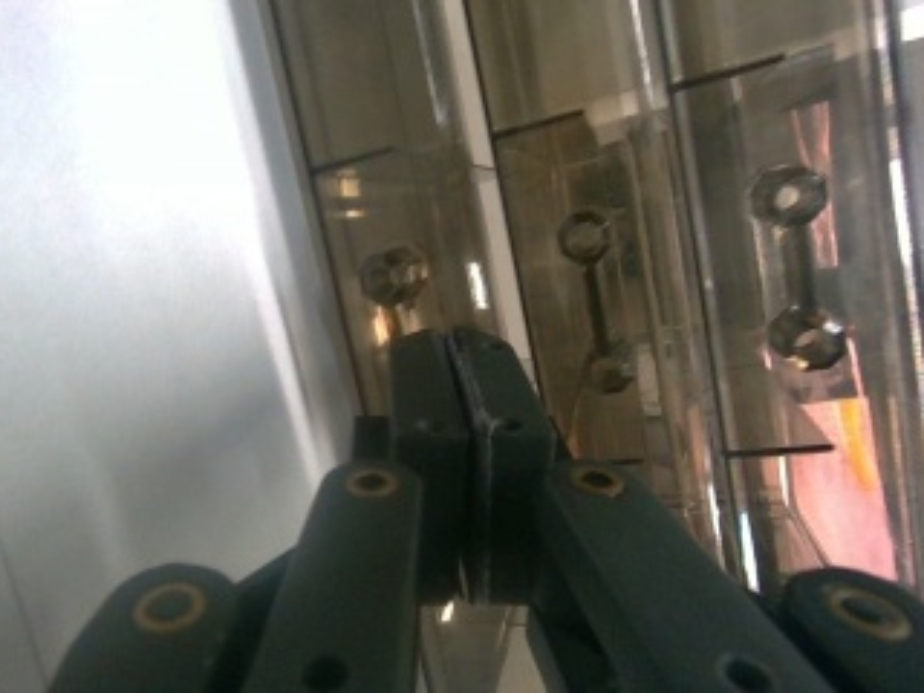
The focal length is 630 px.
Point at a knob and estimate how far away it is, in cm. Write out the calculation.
Pixel: (394, 272)
Edges: (363, 286), (427, 267)
Size in pixels = √((427 - 363)² + (286 - 267)²) = 67 px
Real size ≈ 1.1 cm
Depth = focal length × real size / size in pixels = 630 × 1.1 / 67 = 10.3 cm
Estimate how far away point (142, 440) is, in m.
0.08
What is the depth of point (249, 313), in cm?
10.6
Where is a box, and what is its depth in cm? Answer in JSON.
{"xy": [645, 218], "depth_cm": 11.7}
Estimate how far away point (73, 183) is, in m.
0.08
